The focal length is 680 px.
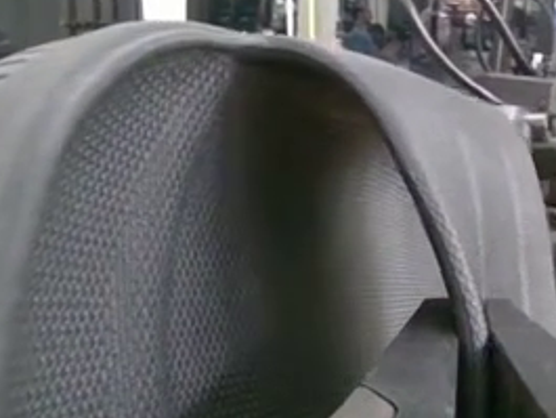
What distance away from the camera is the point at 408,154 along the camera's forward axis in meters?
0.099

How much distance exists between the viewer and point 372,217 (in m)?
0.132

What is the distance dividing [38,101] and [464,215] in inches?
2.55

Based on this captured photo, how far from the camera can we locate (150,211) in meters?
0.103

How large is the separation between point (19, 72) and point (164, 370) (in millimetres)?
46

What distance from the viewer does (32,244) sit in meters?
0.086

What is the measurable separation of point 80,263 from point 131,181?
0.54 inches

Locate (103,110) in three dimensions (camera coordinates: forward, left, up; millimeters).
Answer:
(95, 22, 13)

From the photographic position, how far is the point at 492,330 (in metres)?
0.089

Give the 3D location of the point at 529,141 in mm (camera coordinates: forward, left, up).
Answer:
(309, -120, 32)

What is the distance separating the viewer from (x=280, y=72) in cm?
11.3

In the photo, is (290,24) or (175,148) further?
(290,24)

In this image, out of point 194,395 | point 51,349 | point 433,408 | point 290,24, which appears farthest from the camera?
point 290,24

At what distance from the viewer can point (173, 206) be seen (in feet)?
0.350

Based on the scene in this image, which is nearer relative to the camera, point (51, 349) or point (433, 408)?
point (433, 408)

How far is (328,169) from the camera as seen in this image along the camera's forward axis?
4.93 inches

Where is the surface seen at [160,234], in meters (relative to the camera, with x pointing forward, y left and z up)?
(0.105, 0.017, -0.004)

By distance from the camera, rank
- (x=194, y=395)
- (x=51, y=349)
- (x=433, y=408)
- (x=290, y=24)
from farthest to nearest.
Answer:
(x=290, y=24) → (x=194, y=395) → (x=51, y=349) → (x=433, y=408)

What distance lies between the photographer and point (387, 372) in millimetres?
78

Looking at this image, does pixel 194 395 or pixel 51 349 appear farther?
pixel 194 395

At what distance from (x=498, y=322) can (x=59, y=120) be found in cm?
6.3

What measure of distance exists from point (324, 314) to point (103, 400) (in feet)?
0.150
